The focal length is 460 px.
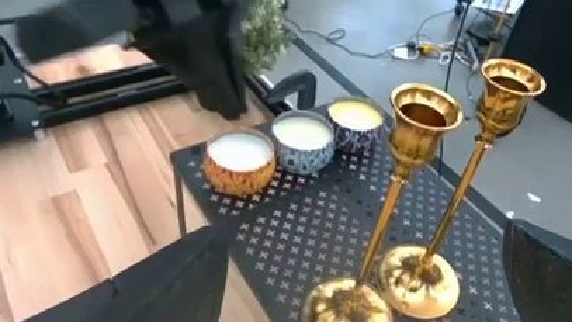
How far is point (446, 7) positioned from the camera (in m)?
3.090

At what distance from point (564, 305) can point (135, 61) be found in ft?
2.595

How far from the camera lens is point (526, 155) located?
78.45 inches

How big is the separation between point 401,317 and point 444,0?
128.88 inches

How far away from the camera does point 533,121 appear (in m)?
2.191

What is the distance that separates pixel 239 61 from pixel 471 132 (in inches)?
78.74

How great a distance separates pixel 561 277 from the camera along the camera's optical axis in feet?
0.261

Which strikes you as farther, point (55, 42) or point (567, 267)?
point (55, 42)

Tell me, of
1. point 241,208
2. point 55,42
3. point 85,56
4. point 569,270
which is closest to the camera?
point 569,270

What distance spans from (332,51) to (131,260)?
7.129 feet

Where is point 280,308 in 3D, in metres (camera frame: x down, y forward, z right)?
(0.108, 0.334, -0.003)

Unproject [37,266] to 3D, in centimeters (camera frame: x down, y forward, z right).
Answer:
(11.1, 50.0, -25.9)

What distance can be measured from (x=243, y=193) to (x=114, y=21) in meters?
0.211

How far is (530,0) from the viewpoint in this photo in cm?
211.3

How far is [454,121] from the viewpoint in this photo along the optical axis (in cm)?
19.4

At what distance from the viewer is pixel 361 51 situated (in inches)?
100.78

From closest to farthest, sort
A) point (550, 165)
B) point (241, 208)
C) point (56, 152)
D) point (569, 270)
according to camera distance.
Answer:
point (569, 270) → point (241, 208) → point (56, 152) → point (550, 165)

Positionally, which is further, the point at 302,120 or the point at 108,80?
the point at 108,80

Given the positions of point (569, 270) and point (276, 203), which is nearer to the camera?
point (569, 270)

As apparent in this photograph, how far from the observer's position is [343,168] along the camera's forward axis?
17.65 inches

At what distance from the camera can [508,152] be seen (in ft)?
6.563

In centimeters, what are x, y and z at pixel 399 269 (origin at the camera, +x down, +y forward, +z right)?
(8.5, 35.0, 9.0)

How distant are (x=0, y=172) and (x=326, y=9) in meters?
2.593
